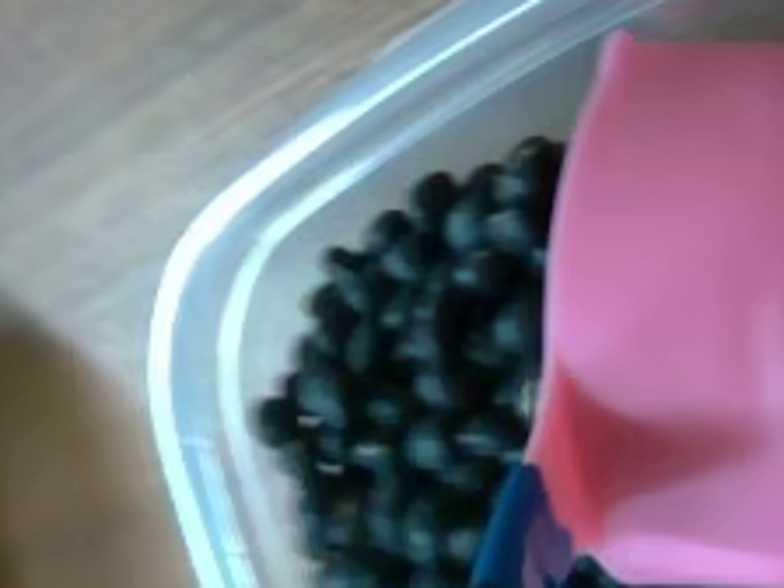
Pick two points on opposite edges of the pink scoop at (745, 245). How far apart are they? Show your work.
Real size ≈ 6.8 cm
Edges: (715, 587), (764, 43)
Size in pixels = √((764 − 715)² + (587 − 43)²) = 546 px
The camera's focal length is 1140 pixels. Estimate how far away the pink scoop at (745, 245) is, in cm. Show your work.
Depth = focal length × real size / size in pixels = 1140 × 6.8 / 546 = 14.2 cm
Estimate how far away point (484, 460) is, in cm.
17.2
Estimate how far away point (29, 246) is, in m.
0.317
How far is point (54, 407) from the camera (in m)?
0.319
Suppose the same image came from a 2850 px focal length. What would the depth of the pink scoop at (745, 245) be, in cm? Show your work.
Depth = focal length × real size / size in pixels = 2850 × 6.8 / 546 = 35.5 cm
